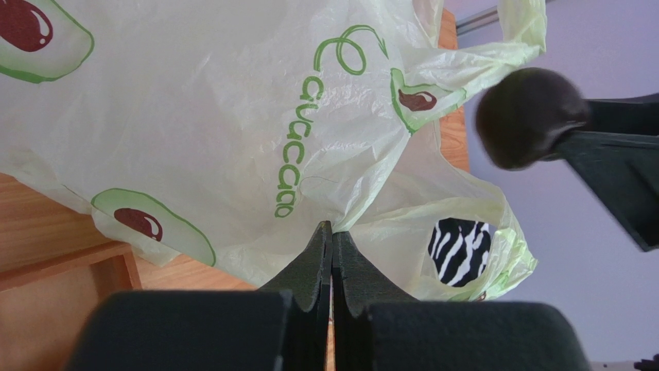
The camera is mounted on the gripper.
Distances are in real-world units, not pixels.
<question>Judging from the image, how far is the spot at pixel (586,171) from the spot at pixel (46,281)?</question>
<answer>14.8 in</answer>
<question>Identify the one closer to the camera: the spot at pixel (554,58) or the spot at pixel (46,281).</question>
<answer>the spot at pixel (46,281)</answer>
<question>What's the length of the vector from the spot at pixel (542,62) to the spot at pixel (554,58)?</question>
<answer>0.9 in</answer>
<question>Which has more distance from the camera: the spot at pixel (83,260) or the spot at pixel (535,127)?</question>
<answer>the spot at pixel (83,260)</answer>
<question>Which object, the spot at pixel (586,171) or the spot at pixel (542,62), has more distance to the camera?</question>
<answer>the spot at pixel (542,62)</answer>
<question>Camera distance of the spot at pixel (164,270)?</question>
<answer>12.6 in</answer>
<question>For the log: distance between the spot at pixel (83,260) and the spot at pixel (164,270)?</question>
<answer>3.2 in</answer>
